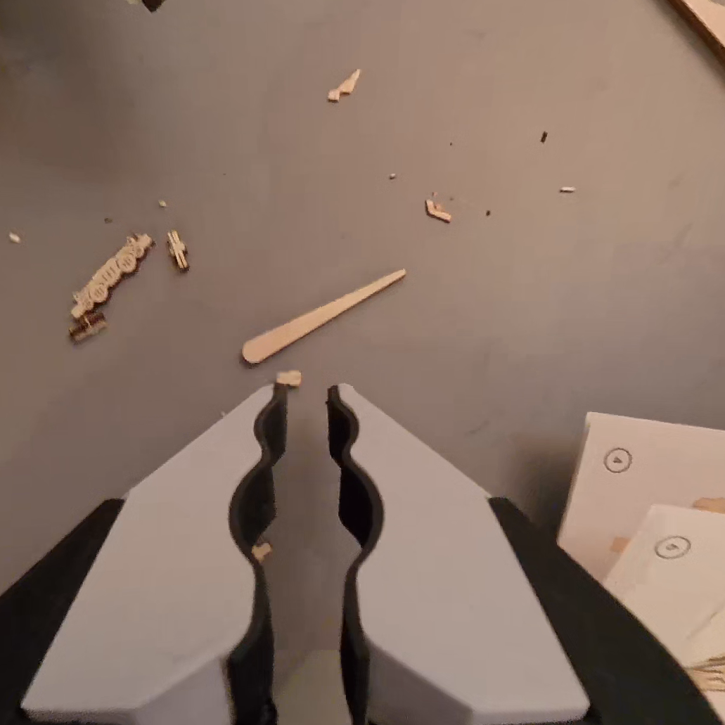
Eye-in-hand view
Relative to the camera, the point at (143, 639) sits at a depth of 64 millimetres.
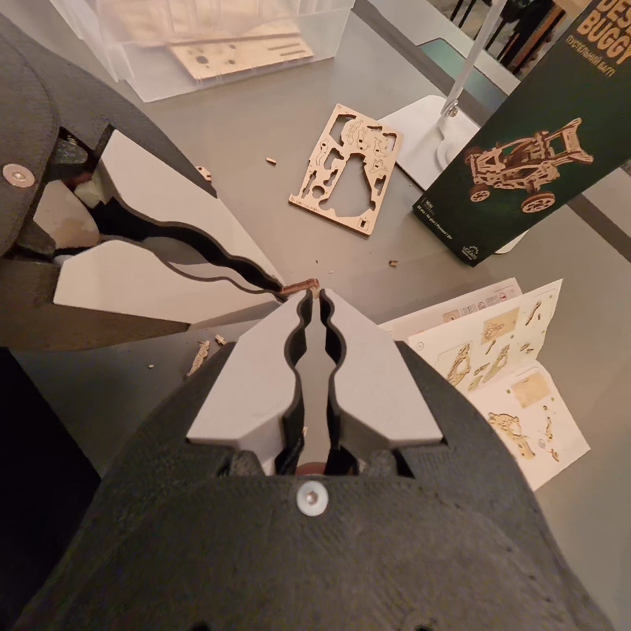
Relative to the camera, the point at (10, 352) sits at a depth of 180 millimetres.
